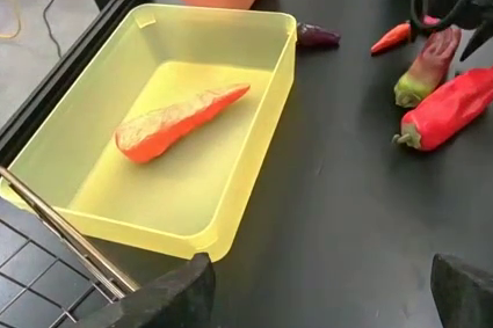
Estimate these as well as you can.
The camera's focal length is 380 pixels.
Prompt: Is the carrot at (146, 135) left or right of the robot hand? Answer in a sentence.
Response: To grasp the carrot at (146, 135), the jaws have to slide left.

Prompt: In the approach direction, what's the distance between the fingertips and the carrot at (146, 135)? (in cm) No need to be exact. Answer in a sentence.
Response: Counting only the direction the gripper points, the carrot at (146, 135) is ahead of the jaw tips by 26cm.

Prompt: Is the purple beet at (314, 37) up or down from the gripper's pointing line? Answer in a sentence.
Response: In the gripper's own frame, pointing straight at the purple beet at (314, 37) requires the gripper to move up.

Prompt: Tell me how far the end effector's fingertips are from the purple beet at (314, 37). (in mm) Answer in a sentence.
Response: The gap from the gripper tips to the purple beet at (314, 37) is around 385mm.

